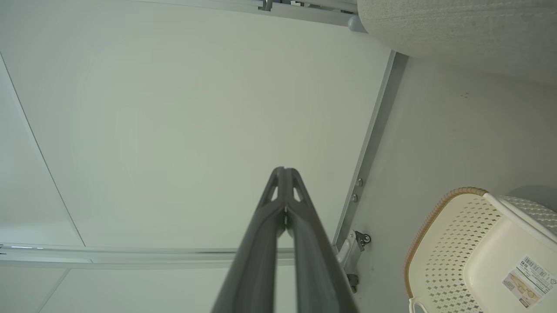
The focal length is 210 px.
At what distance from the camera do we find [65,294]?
0.73 m

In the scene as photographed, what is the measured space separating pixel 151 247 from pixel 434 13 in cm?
121.9

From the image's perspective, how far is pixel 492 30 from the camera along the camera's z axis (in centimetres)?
17.8

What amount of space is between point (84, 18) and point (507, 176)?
1069 millimetres

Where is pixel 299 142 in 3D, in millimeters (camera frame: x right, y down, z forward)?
(78, -48, 782)

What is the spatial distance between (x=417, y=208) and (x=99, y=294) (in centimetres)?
112.8

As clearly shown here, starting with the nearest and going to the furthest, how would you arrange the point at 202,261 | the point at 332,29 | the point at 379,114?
1. the point at 332,29
2. the point at 379,114
3. the point at 202,261

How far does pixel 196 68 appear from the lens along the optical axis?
638 mm

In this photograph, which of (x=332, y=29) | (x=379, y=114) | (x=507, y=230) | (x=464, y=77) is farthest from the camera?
(x=379, y=114)

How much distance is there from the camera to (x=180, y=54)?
61.8 cm

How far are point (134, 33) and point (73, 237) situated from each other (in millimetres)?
921

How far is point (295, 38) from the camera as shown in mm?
611

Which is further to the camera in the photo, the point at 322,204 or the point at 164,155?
the point at 322,204

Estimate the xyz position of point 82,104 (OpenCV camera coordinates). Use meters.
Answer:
(-0.626, -0.164, 0.659)

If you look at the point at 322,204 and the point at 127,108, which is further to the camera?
the point at 322,204

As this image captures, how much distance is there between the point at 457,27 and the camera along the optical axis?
21.0 cm

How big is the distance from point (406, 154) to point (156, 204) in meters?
0.97

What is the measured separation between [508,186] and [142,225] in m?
1.20

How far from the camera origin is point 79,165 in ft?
2.51

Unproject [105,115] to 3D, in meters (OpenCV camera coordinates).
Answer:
(-0.567, -0.132, 0.683)

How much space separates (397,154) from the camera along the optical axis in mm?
734

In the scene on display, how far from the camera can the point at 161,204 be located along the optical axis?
885 mm
